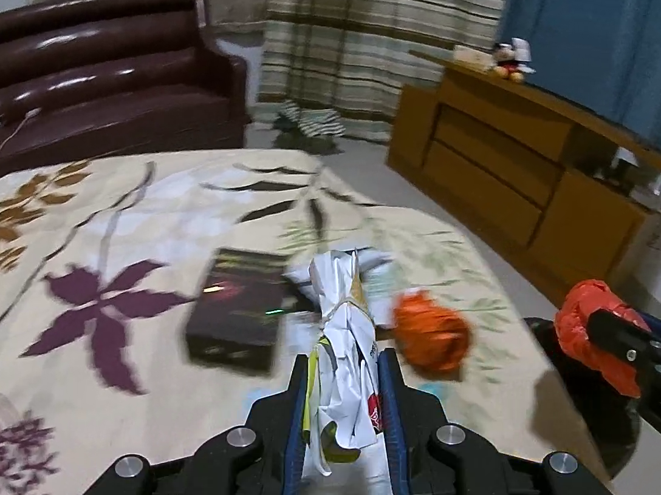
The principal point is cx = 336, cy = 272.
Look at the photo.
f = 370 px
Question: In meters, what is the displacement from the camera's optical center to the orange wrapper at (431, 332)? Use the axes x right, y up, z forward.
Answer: (0.052, -0.035, 0.217)

